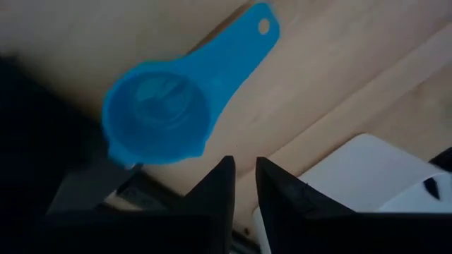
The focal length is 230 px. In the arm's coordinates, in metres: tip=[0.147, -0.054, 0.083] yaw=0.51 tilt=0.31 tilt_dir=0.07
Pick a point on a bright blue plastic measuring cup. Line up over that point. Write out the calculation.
Bright blue plastic measuring cup: pixel (165, 102)
Going straight down, the gripper lands at: (218, 118)
Offset right in the image ≈ -0.035 m
Offset up in the image ≈ 0.003 m
Image right, in the arm's axes = (cos(yaw), sin(yaw)) = (cos(0.51), sin(0.51)) = (0.873, 0.488)
Image up, in the arm's axes = (-sin(yaw), cos(yaw)) = (-0.488, 0.873)
Move = offset right × image right + offset up × image up = -0.035 × (0.873, 0.488) + 0.003 × (-0.488, 0.873) = (-0.032, -0.014) m
Target = tip + move = (0.147, -0.054) + (-0.032, -0.014) = (0.115, -0.068) m
Length of the move = √((-0.032)² + (-0.014)²) = 0.035 m
Already lined up (within 0.02 m)? 0.035 ≥ 0.02, so no
